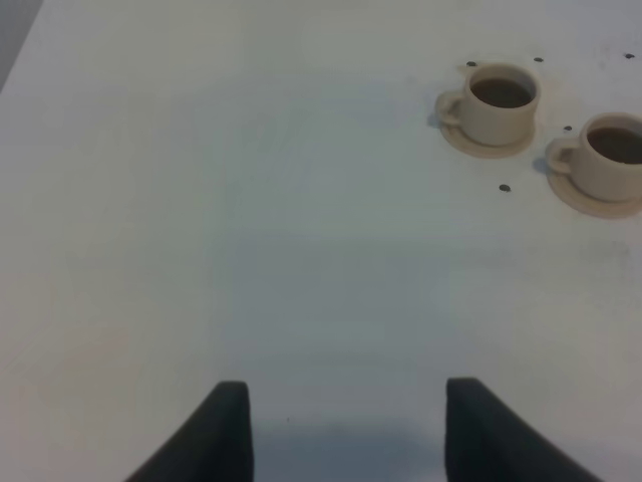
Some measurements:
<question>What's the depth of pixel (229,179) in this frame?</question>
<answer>Around 26.7 cm</answer>
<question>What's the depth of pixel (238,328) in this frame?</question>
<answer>Around 22.3 cm</answer>
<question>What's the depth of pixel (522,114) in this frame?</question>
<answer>Around 26.5 cm</answer>
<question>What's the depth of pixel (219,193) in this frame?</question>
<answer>Around 26.3 cm</answer>
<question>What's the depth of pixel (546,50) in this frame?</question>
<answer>Around 31.7 cm</answer>
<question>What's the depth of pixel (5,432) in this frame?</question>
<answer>Around 20.1 cm</answer>
